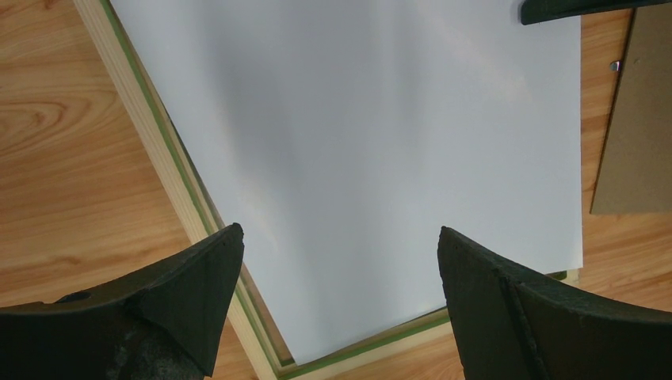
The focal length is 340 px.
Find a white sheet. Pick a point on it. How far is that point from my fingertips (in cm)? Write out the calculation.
Where the fingertips would meet: at (338, 233), depth ≈ 14.9 cm
White sheet: at (374, 116), depth ≈ 28.3 cm
Ahead = object depth - fingertip depth = 28.3 - 14.9 = 13.4 cm
Right of the fingertips ≈ 2.8 cm
Down from the fingertips ≈ -8.1 cm
Distance = √(ahead² + right² + down²) = √(13.4² + 2.8² + (-8.1)²) = 15.9 cm
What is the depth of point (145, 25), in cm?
23.7
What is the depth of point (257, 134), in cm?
27.2
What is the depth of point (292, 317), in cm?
32.8
